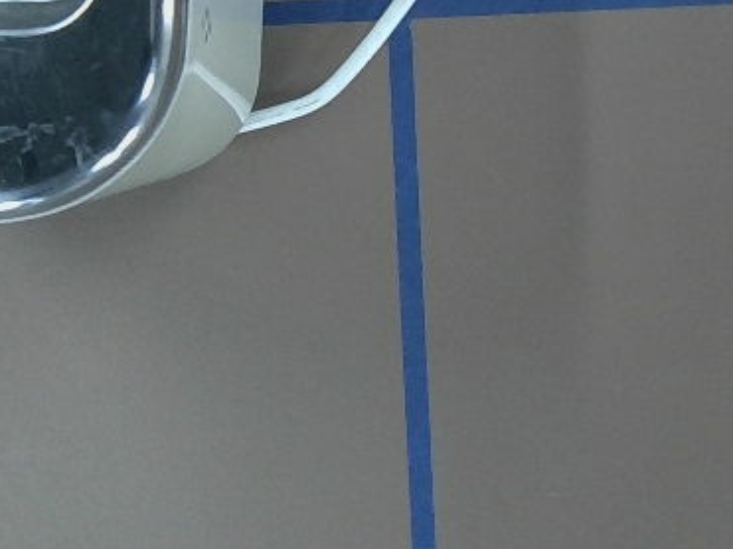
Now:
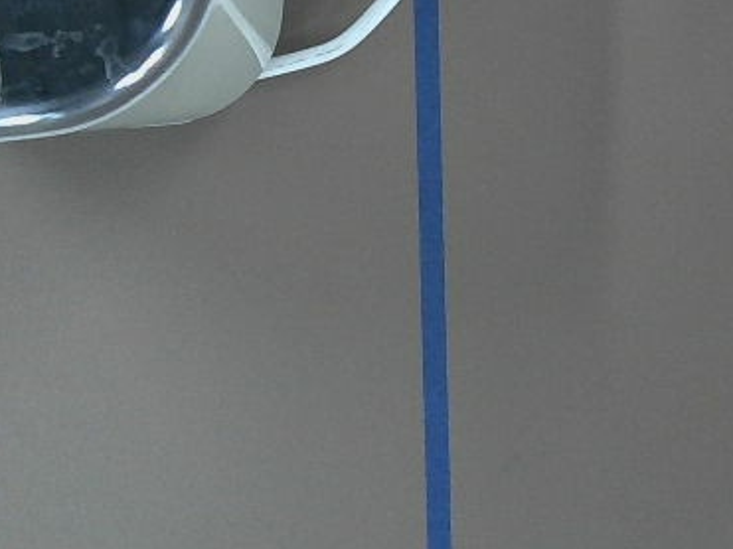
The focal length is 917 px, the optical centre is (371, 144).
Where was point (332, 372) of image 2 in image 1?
[317, 417]
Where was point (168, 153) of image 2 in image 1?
[152, 205]
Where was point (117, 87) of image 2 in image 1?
[93, 171]
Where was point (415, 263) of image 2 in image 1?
[396, 309]
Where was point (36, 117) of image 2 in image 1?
[15, 203]
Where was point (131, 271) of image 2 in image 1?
[118, 322]
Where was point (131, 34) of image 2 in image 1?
[100, 125]
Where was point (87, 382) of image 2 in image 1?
[77, 431]
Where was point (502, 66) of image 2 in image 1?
[476, 114]
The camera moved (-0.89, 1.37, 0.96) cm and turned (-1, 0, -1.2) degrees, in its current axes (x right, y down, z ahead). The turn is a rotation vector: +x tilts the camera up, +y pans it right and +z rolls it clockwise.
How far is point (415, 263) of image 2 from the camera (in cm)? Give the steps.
Match in image 1: (396, 309)
Lens distortion: small
Without the rotation = (396, 309) rotated by (1, 0, 1.2) degrees = (393, 293)
Disparity in y = 293 − 263 = 30 px
Pixels from centre = 293 − 144 = 149 px
Depth = (focal length × move down − pixels from centre × move ahead) ÷ disparity = (917 × 1.37 − 149 × 0.96) ÷ 30 = (1256.29 − 143.04) ÷ 30 = 1113.25 ÷ 30 = 37.1 cm
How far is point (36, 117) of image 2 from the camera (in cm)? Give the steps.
Match in image 1: (15, 203)
Lens distortion: small
Without the rotation = (15, 203) rotated by (1, 0, 1.2) degrees = (14, 179)
Disparity in y = 179 − 117 = 62 px
Pixels from centre = 179 − 144 = 35 px
Depth = (focal length × move down − pixels from centre × move ahead) ÷ disparity = (917 × 1.37 − 35 × 0.96) ÷ 62 = (1256.29 − 33.6) ÷ 62 = 1222.69 ÷ 62 = 19.7 cm
